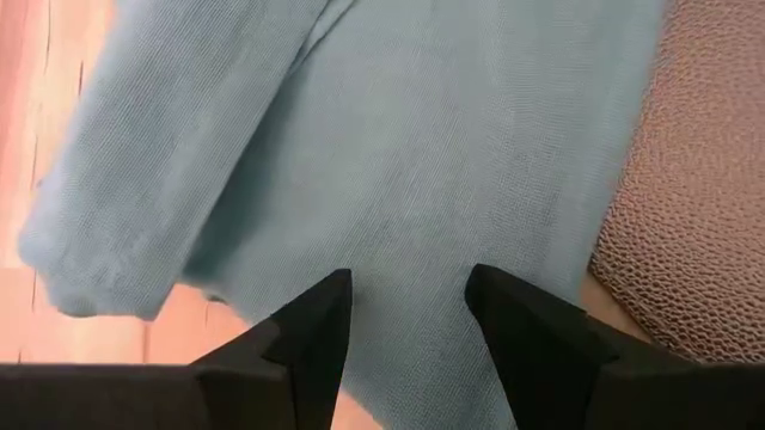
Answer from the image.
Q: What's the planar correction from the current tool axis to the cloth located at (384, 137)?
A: Move 0.011 m left and 0.038 m up.
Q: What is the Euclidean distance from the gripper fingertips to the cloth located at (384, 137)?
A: The cloth located at (384, 137) is 0.046 m away.
